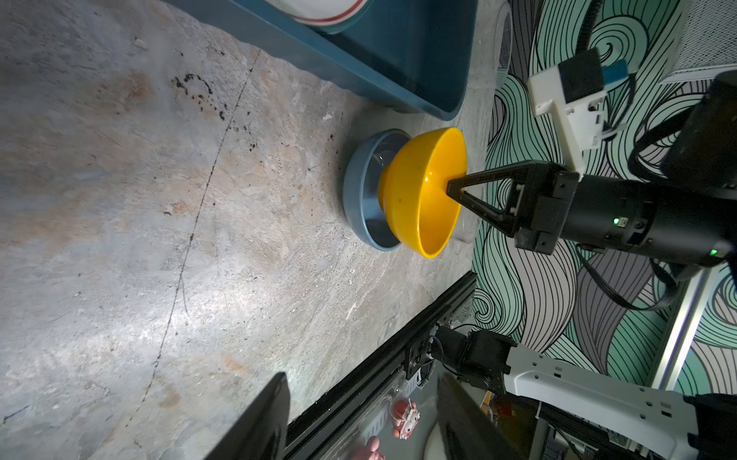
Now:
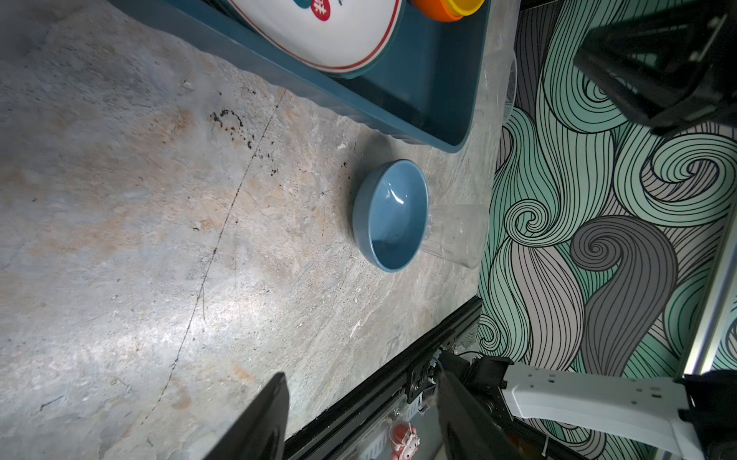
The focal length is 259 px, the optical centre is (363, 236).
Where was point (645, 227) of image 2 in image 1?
hidden
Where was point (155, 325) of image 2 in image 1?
[130, 322]
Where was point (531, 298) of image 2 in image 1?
[525, 270]
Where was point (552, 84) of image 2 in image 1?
[546, 47]
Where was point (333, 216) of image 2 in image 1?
[322, 194]
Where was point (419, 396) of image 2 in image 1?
[418, 371]
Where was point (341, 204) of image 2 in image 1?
[330, 181]
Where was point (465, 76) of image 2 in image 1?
[459, 35]
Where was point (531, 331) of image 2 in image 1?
[525, 303]
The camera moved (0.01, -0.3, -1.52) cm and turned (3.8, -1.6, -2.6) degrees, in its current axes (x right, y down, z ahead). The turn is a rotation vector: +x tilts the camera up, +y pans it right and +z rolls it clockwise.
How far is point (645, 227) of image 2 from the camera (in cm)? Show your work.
In image 1: hidden, so can't triangulate
Depth by eye ~ 54.5 cm
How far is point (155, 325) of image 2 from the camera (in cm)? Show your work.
In image 1: (130, 322)
Lens distortion: small
With the camera's turn undone = (130, 322) rotated by (-3.8, 1.6, 2.6) degrees = (134, 329)
Disparity in x = 134 - 155 = -21 px
Pixels from centre = 134 - 363 = -229 px
Depth = (focal length * move right - pixels from centre * move ahead) / disparity = (259 * 0.01 - (-229) * (-1.52)) / (-21) = (2.59 - 348.08) / (-21) = -345.49 / (-21) = 16.5 cm
